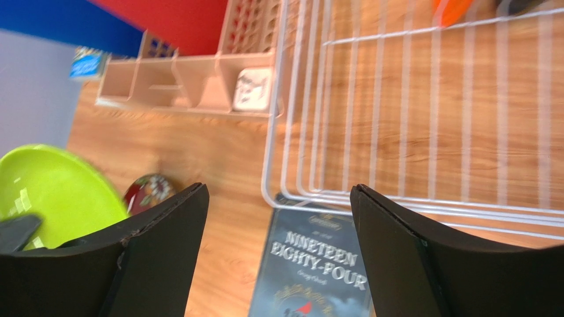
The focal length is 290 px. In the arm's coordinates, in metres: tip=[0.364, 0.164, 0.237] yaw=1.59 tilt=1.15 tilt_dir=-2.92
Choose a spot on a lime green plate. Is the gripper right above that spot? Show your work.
Lime green plate: pixel (53, 187)
Spot straight below the gripper: (357, 207)
Offset right in the picture ~ -0.246 m
Offset up in the picture ~ 0.018 m
Picture right, in the arm's axes = (cos(yaw), sin(yaw)) = (cos(1.59), sin(1.59)) = (-0.019, 1.000)
Picture up, in the arm's axes = (-sin(yaw), cos(yaw)) = (-1.000, -0.019)
Move = offset right * picture right + offset up * picture up = -0.246 * (-0.019, 1.000) + 0.018 * (-1.000, -0.019) = (-0.013, -0.246) m
Target = tip + move = (0.364, 0.164) + (-0.013, -0.246) = (0.351, -0.082) m
Distance to move = sqrt((-0.013)**2 + (-0.246)**2) = 0.246 m
Lined up (within 0.02 m)? 0.246 >= 0.02, so no
